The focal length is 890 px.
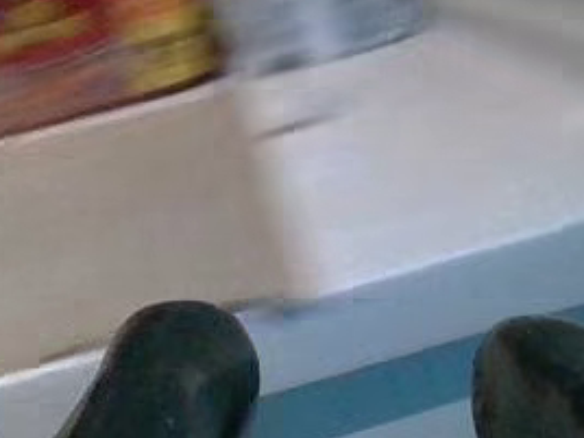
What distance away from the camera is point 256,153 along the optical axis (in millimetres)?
484

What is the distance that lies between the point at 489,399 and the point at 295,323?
208 millimetres

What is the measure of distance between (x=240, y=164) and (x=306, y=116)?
70 mm

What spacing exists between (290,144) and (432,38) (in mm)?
176

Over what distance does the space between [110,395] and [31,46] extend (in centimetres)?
57.9

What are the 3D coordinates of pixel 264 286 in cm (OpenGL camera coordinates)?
(-1.0, -2.5, -32.4)

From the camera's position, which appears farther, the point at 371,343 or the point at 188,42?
the point at 188,42

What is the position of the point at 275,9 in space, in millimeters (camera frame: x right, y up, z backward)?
(-11, 142, -617)

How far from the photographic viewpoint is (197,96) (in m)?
0.612

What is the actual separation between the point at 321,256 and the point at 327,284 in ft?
0.091

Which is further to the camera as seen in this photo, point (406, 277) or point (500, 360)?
point (406, 277)

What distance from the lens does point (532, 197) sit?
348mm

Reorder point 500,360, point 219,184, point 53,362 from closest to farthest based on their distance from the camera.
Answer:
point 500,360, point 53,362, point 219,184

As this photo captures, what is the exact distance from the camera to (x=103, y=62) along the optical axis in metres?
0.628

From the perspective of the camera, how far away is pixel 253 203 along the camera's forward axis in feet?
1.352

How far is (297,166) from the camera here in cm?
45.2

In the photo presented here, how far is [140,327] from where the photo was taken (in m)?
0.090

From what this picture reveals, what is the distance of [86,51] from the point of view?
0.623 m

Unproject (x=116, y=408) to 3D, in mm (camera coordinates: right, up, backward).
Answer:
(-15, -16, -74)

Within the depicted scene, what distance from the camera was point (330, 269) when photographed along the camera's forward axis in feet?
1.070

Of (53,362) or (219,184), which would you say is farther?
(219,184)

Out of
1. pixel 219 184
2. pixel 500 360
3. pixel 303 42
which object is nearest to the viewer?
pixel 500 360

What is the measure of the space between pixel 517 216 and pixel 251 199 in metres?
0.134
